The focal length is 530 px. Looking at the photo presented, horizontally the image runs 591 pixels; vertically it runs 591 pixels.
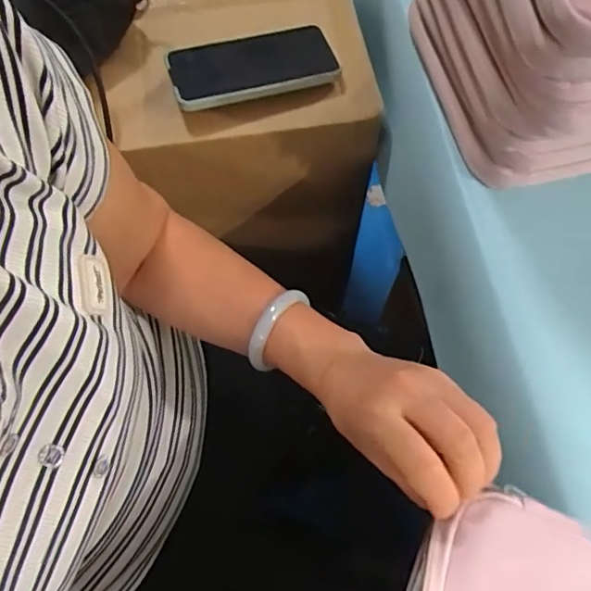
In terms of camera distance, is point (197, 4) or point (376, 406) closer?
point (376, 406)

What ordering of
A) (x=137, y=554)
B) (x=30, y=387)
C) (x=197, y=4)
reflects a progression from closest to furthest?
(x=30, y=387)
(x=137, y=554)
(x=197, y=4)

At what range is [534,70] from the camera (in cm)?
31.2

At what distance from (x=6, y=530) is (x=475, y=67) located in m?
0.415

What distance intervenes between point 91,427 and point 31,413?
0.030 metres

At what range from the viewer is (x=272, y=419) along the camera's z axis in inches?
22.57

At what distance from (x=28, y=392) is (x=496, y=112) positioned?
0.351 meters

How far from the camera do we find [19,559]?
253 millimetres

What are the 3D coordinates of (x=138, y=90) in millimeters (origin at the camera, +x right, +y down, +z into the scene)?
(-151, -197, 505)

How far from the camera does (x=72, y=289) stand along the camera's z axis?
263 millimetres

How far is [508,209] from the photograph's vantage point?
416 millimetres

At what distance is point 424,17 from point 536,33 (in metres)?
0.188

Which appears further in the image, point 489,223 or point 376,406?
point 489,223

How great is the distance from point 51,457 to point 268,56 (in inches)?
15.97

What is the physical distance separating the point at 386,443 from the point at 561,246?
0.226 m

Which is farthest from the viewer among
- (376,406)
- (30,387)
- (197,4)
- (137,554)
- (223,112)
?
(197,4)

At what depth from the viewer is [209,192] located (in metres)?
0.565

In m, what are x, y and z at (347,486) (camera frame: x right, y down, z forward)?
(0.055, 0.199, 0.548)

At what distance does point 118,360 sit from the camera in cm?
28.9

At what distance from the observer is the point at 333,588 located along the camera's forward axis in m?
0.516

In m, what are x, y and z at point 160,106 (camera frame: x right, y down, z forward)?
(-0.128, -0.179, 0.499)

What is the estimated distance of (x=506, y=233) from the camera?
41.1 centimetres

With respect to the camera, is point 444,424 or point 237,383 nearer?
point 444,424
